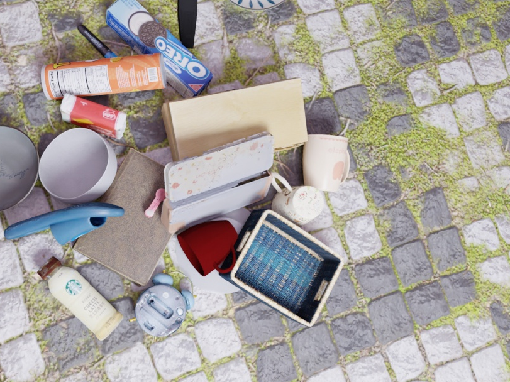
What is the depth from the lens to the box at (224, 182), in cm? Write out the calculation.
Edges: (163, 202), (272, 165)
True size across the view ≈ 20.2 cm
Apparent size = √((272 - 163)² + (202 - 165)²) = 115 px
Focal length ≈ 580 px
Distance = focal length · true size / apparent size = 580 · 20.2 / 115 = 101.9 cm
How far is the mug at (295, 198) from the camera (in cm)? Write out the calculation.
Edges: (271, 183), (325, 204)
True size across the view ≈ 10.8 cm
Apparent size = √((325 - 271)² + (204 - 183)²) = 58 px
Distance = focal length · true size / apparent size = 580 · 10.8 / 58 = 108.0 cm
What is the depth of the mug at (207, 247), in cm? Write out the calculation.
Edges: (177, 236), (238, 236)
True size across the view ≈ 10.6 cm
Apparent size = 238 - 177 = 61 px
Distance = focal length · true size / apparent size = 580 · 10.6 / 61 = 100.8 cm
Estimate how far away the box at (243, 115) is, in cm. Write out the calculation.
Edges: (167, 137), (305, 110)
True size across the view ≈ 25.8 cm
Apparent size = √((305 - 167)² + (137 - 110)²) = 141 px
Distance = focal length · true size / apparent size = 580 · 25.8 / 141 = 106.1 cm
